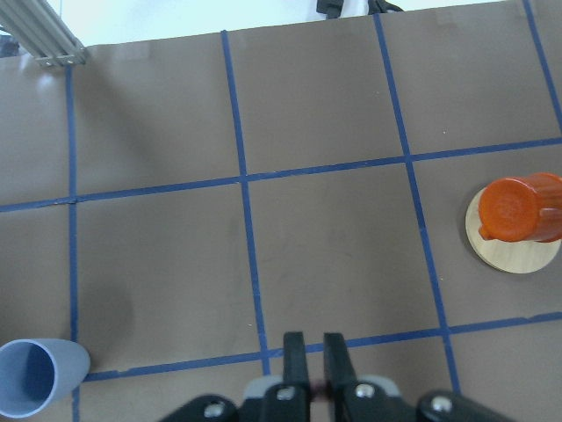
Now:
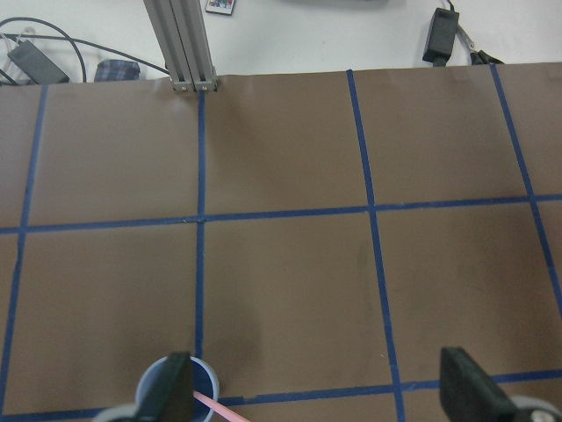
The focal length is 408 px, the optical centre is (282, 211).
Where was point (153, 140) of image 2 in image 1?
[21, 122]
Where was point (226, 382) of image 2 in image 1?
[99, 358]
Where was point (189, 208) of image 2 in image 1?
[60, 190]
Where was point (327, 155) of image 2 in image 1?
[200, 125]
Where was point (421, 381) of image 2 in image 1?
hidden
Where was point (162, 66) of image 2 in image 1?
hidden
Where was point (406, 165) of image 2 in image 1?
[280, 131]
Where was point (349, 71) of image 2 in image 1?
[224, 32]
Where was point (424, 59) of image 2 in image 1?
[318, 10]
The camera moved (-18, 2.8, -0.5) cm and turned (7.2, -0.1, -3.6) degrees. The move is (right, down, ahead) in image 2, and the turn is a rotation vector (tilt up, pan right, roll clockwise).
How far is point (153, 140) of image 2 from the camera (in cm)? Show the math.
Same point in image 1: (21, 122)
Lens distortion: small
Without the rotation = (21, 122) rotated by (-7.2, 0.1, 3.6) degrees = (32, 159)
Disparity in x = 32 - 153 = -121 px
Pixels from centre = 32 - 282 = -250 px
Depth = (focal length × move right - pixels from centre × move ahead) / disparity = (408 × (-18) - (-250) × (-0.5)) / (-121) = (-7344 - 125) / (-121) = -7469 / (-121) = 61.7 cm
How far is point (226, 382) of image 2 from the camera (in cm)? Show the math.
Same point in image 1: (99, 358)
Lens distortion: small
Without the rotation = (99, 358) rotated by (-7.2, 0.1, 3.6) degrees = (79, 406)
Disparity in x = 79 - 226 = -147 px
Pixels from centre = 79 - 282 = -203 px
Depth = (focal length × move right - pixels from centre × move ahead) / disparity = (408 × (-18) - (-203) × (-0.5)) / (-147) = (-7344 - 101.5) / (-147) = -7445.5 / (-147) = 50.6 cm
